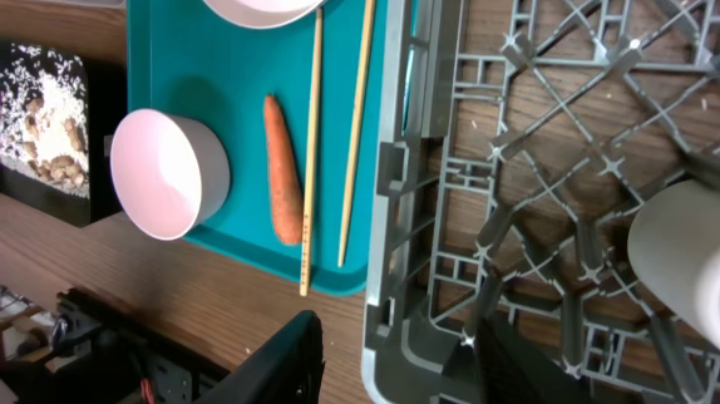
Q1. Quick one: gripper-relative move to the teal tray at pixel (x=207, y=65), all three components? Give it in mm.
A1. Left: 181mm, then up: 14mm, then forward: 319mm

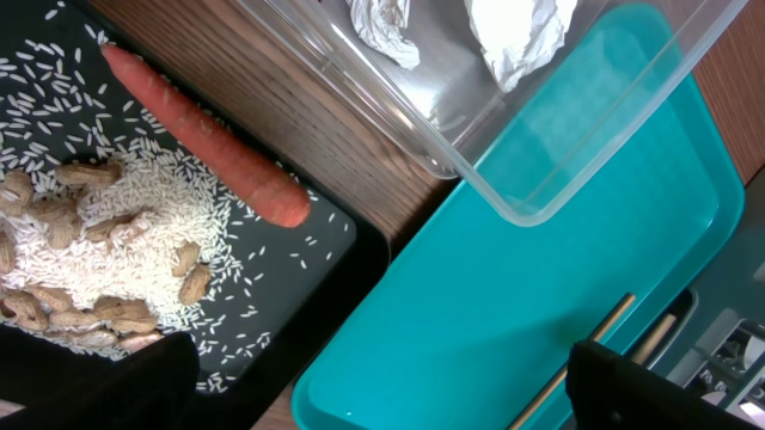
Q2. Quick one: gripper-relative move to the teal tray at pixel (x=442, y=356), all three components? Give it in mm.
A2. Right: 52mm, then down: 189mm, then forward: 181mm

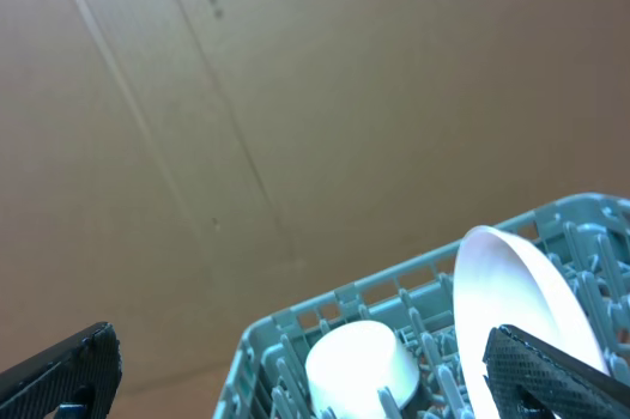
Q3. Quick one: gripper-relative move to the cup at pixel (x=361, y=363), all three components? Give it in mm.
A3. Right: 54mm, then down: 222mm, then forward: 201mm

